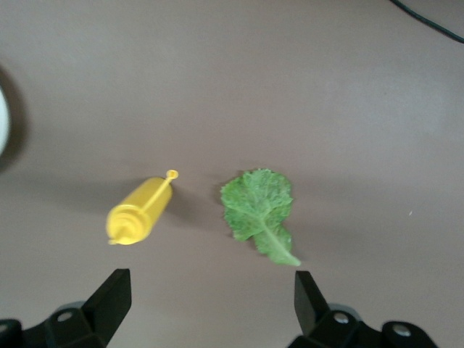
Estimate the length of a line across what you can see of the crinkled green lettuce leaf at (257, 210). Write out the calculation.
Physical size ≈ 13.5 cm
Edges: (253, 171), (263, 253)
Apparent size = √((263 − 253)² + (253 − 171)²) = 83 px
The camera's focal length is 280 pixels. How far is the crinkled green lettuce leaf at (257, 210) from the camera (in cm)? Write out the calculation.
Depth = focal length × physical size / apparent size = 280 × 13.5 / 83 = 45.5 cm
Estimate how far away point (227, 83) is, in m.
0.42
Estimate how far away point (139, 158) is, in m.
0.44
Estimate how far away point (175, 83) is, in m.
0.41
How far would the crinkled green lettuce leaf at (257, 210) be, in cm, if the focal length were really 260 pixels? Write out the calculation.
Depth = focal length × physical size / apparent size = 260 × 13.5 / 83 = 42.3 cm
